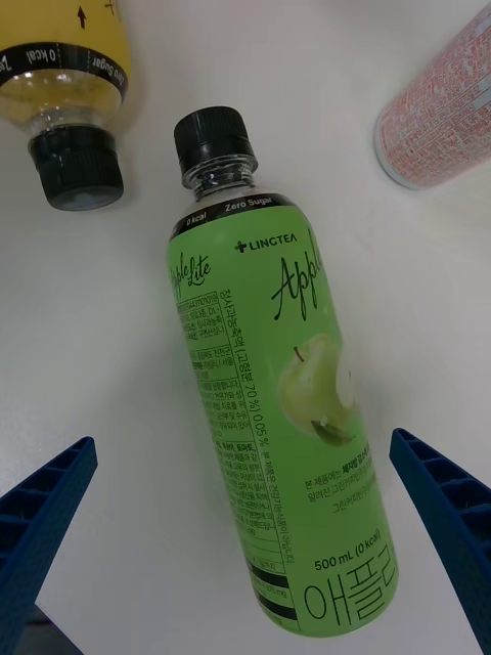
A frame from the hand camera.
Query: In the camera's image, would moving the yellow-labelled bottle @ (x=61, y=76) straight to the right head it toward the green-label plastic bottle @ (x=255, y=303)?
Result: yes
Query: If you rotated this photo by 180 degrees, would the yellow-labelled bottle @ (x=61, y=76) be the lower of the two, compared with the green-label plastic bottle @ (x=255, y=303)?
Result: yes
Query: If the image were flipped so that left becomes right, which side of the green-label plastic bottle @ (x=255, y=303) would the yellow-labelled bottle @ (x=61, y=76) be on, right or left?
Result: right
